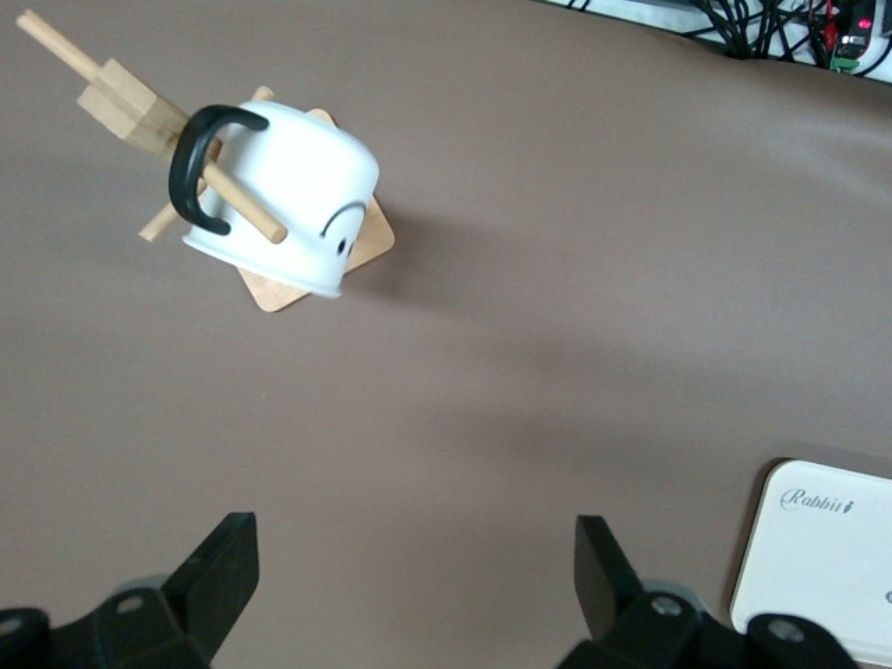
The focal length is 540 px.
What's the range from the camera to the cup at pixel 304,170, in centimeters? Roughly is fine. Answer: 29cm from the camera.
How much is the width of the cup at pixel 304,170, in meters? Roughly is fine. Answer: Best guess: 0.10m.
